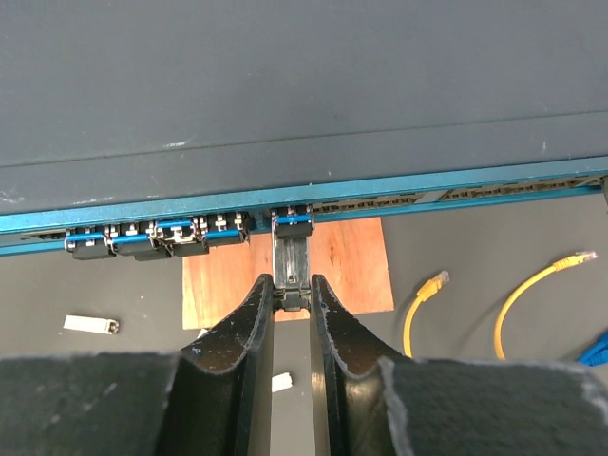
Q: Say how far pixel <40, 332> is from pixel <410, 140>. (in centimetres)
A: Roughly 44 centimetres
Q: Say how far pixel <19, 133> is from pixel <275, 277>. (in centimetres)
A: Roughly 9 centimetres
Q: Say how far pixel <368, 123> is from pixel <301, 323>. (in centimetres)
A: Roughly 30 centimetres
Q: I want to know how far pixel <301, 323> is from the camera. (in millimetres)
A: Roughly 393 millimetres
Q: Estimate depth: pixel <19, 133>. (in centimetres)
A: Roughly 12 centimetres
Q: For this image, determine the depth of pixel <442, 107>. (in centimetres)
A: Roughly 12 centimetres
